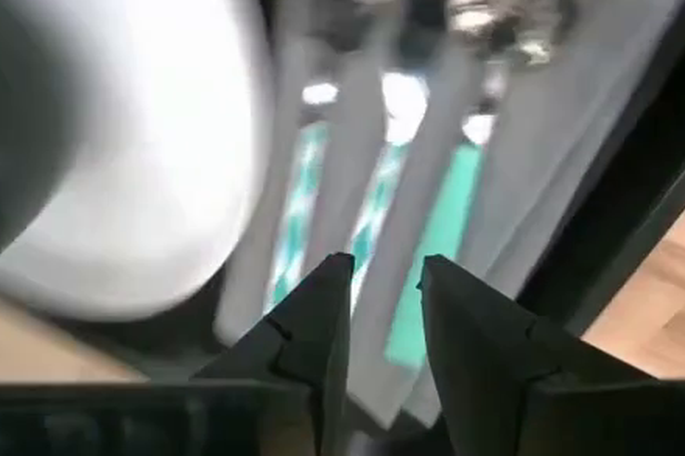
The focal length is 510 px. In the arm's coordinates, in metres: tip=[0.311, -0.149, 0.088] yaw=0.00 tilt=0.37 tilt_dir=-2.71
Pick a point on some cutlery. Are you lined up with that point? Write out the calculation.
Cutlery: pixel (374, 198)
Spot straight below the gripper: (457, 136)
Error right in the image ≈ -0.030 m
Error up in the image ≈ -0.031 m
Image right, in the arm's axes = (cos(yaw), sin(yaw)) = (cos(0.00), sin(0.00)) = (1.000, 0.000)
Image up, in the arm's axes = (-sin(yaw), cos(yaw)) = (0.000, 1.000)
Move = error right · image right + error up · image up = -0.030 · (1.000, 0.000) + (-0.031) · (0.000, 1.000) = (-0.030, -0.031) m
Goal = tip + move = (0.311, -0.149) + (-0.030, -0.031) = (0.281, -0.180) m
Distance to move = √((-0.030)² + (-0.031)²) = 0.043 m
Lined up (within 0.02 m)? 0.043 ≥ 0.02, so no
